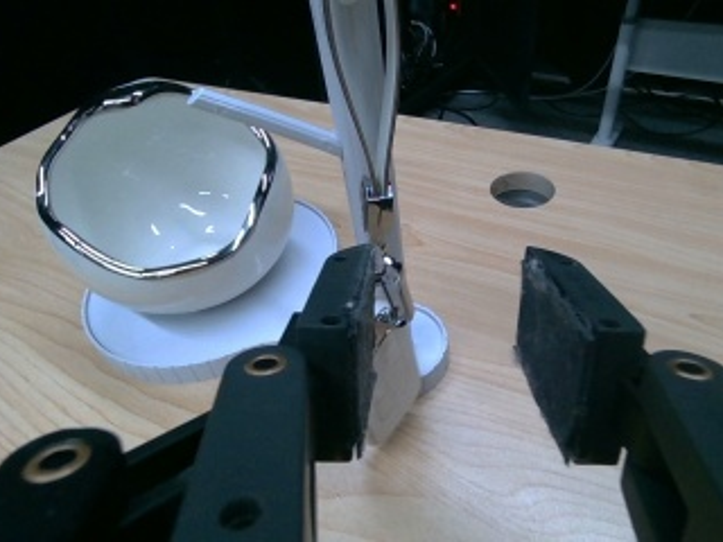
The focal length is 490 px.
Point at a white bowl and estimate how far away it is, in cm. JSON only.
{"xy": [163, 188], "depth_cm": 31.5}
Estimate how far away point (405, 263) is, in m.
0.334
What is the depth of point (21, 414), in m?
0.272
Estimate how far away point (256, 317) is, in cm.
29.1
